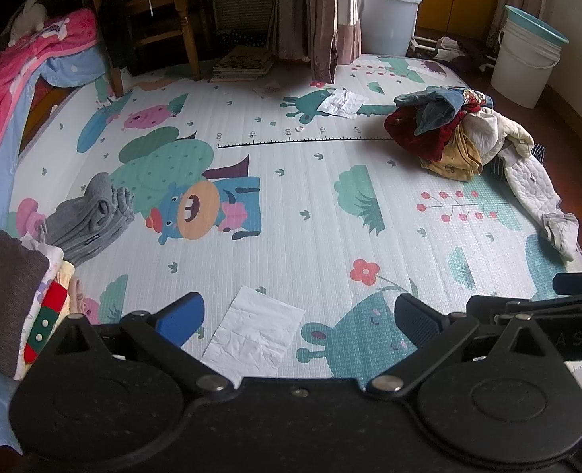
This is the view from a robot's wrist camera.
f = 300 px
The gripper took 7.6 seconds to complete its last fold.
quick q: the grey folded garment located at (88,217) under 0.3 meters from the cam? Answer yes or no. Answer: no
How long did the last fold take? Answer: 7.6 seconds
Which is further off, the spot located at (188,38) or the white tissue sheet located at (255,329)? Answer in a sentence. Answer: Depth comparison of the spot located at (188,38) and the white tissue sheet located at (255,329): the farther is the spot located at (188,38).
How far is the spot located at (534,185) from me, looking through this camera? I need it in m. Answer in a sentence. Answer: From the viewpoint of this photo, the spot located at (534,185) is 0.612 meters away.
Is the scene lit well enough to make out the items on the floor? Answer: Yes, the floor area is bright enough to see the items clearly.
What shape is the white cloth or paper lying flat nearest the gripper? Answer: Rectangular
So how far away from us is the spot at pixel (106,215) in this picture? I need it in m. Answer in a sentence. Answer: In camera coordinates, the spot at pixel (106,215) has a depth of 0.555 meters.
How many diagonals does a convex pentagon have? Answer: A convex pentagon has five diagonals.
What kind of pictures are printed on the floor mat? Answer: Cartoon animals and plants
